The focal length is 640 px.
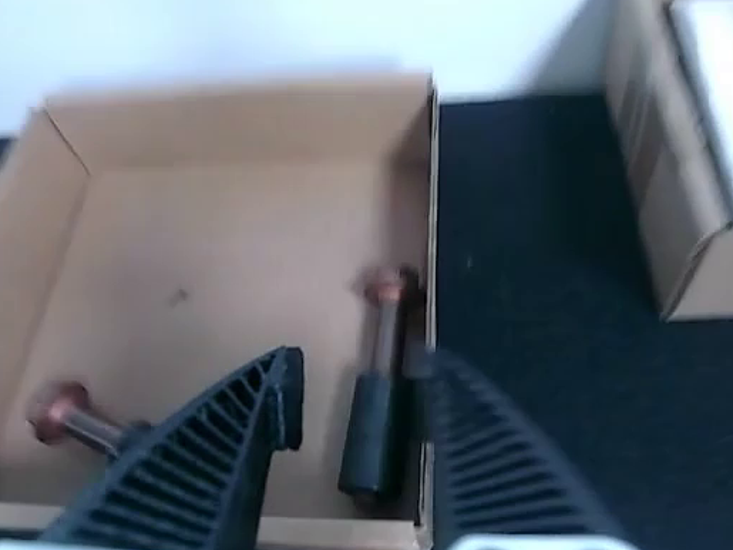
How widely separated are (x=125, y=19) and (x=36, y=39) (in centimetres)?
4.2

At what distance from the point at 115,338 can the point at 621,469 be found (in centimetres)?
17.1

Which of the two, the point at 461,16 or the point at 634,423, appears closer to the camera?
the point at 634,423

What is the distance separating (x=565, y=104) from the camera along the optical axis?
0.255m

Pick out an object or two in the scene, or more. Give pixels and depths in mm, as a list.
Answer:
- cardboard box [235, 118]: 239 mm

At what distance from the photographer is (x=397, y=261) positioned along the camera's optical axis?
0.736 ft

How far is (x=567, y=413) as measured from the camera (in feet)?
0.662

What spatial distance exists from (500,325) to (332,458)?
0.071 meters

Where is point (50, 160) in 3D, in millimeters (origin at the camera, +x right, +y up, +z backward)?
(-119, 43, -238)

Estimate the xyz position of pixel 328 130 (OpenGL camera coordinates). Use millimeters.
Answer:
(-14, 54, -238)

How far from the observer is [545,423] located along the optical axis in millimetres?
201

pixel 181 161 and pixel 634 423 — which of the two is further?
pixel 181 161

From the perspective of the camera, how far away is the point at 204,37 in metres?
0.254

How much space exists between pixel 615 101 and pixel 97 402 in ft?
0.708

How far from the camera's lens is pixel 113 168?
10.39 inches

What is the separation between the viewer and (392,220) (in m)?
0.232

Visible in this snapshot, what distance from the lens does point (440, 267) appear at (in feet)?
0.761

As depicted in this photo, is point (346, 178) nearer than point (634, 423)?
No
